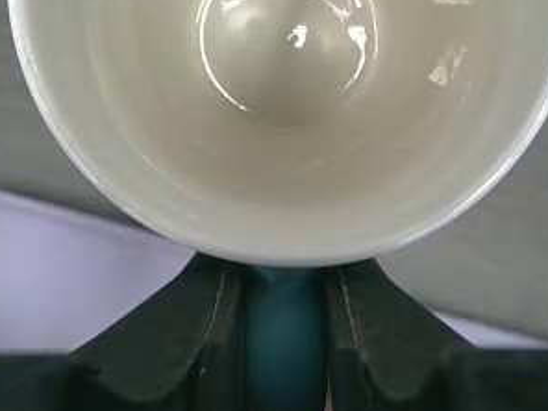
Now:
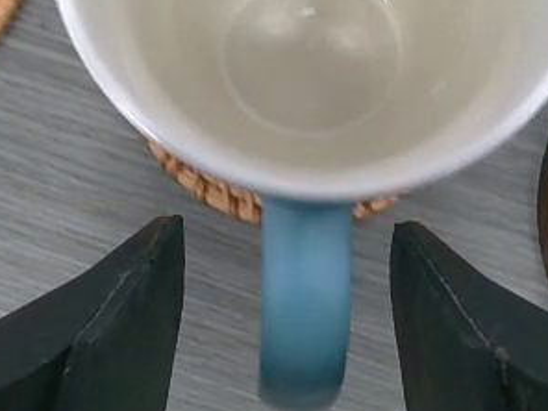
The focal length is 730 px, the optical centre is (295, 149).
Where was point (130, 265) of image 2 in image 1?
on the gripper
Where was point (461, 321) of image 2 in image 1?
on the gripper
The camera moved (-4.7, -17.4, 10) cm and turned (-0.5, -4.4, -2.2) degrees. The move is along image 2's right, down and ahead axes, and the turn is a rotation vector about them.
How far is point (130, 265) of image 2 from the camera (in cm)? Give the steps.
In image 1: it moves with the camera, so can't triangulate
Estimated depth ≈ 11.5 cm
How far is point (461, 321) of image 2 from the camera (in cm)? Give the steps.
In image 1: it moves with the camera, so can't triangulate
Estimated depth ≈ 9.1 cm
